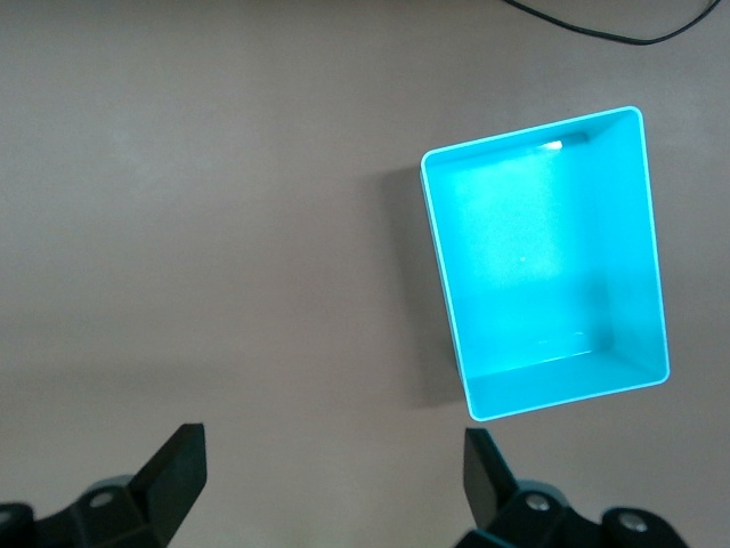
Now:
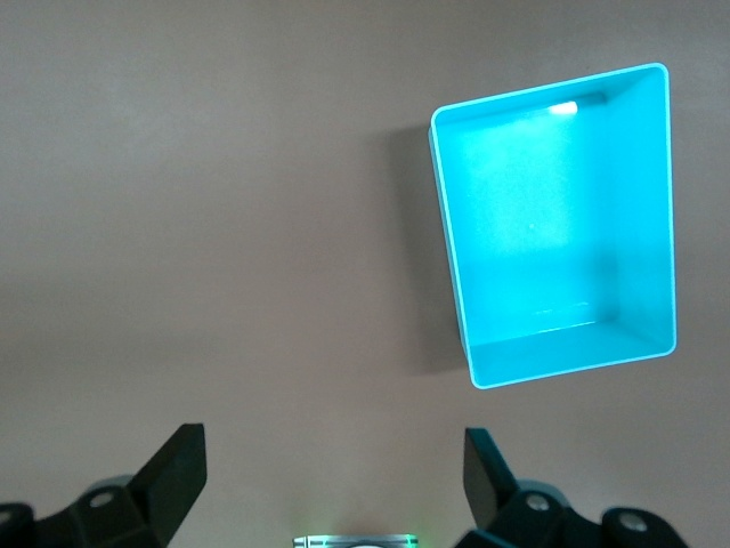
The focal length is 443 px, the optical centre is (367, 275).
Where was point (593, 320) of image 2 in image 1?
[588, 349]
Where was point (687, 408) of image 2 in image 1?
[687, 436]
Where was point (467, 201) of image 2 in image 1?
[459, 237]
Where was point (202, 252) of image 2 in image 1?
[204, 292]
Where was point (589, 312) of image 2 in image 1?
[583, 341]
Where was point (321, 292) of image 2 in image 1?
[320, 328]
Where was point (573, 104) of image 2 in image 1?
[557, 143]
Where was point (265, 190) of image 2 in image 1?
[265, 230]
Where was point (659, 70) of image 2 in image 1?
[633, 112]
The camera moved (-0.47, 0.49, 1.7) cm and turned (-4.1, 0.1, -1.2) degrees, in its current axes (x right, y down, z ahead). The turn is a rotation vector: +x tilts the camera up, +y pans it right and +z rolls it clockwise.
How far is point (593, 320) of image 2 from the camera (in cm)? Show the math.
Same point in image 1: (588, 349)
Lens distortion: small
Corrected for the turn = (588, 349) rotated by (4.1, -0.1, 1.2) degrees = (584, 321)
Shift in x = 584 - 593 = -9 px, too small to triangulate
Estimated depth ~ 60.1 cm
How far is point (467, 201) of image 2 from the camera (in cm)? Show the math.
Same point in image 1: (459, 237)
Lens distortion: small
Corrected for the turn = (459, 237) rotated by (4.1, -0.1, 1.2) degrees = (460, 207)
Shift in x = 460 - 467 = -7 px, too small to triangulate
Estimated depth ~ 56.7 cm
